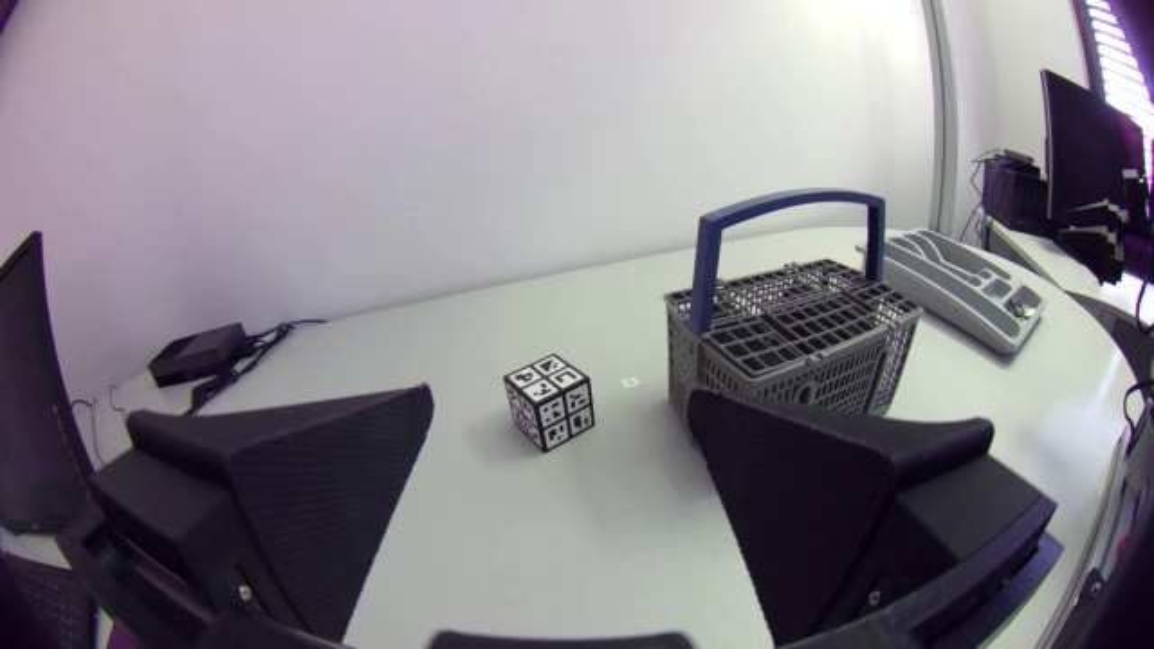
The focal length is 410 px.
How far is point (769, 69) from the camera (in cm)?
72.1
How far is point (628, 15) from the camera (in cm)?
63.2
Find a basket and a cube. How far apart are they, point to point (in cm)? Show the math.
Basket: pixel (790, 334), depth ~ 27.4 cm
Cube: pixel (547, 386), depth ~ 36.1 cm
Difference across the image ~ 19.3 cm
Depth difference = 36.1 - 27.4 = 8.7 cm
Total distance = sqrt(difference across the image**2 + depth difference**2) = sqrt(19.3**2 + 8.7**2) = 21.2 cm
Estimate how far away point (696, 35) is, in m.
0.669
